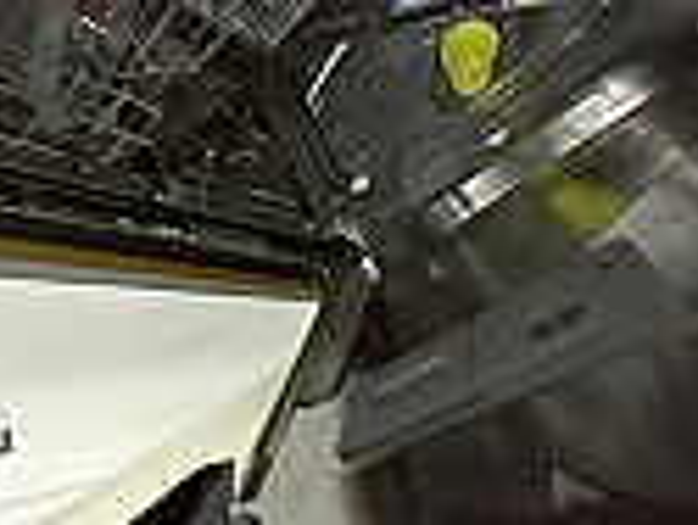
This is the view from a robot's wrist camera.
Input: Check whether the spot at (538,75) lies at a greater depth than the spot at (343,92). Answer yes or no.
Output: No.
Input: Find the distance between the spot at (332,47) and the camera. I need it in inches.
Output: 35.2 inches.
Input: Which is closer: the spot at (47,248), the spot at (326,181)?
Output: The spot at (47,248).
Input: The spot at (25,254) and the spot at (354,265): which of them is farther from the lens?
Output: The spot at (354,265).
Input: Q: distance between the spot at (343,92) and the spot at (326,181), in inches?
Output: 6.9 inches.
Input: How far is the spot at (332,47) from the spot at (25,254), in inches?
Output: 25.8 inches.
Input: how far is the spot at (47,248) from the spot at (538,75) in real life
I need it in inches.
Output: 25.7 inches.
